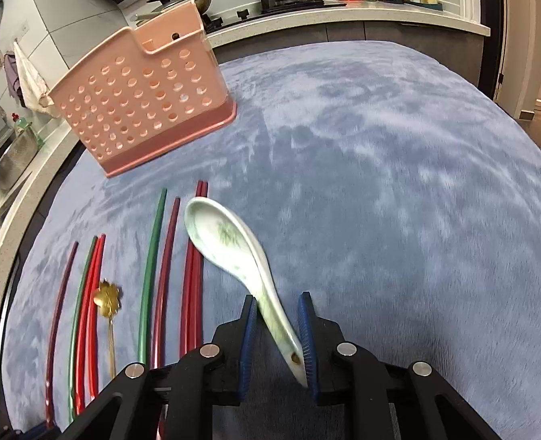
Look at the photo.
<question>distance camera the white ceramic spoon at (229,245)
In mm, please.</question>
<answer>143</answer>
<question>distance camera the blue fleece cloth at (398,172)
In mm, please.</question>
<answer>144</answer>
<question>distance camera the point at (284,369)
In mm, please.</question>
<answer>100</answer>
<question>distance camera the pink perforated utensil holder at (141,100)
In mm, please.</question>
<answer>205</answer>
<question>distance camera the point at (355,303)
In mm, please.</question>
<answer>108</answer>
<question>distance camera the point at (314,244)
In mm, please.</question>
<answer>133</answer>
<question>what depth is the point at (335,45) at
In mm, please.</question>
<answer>357</answer>
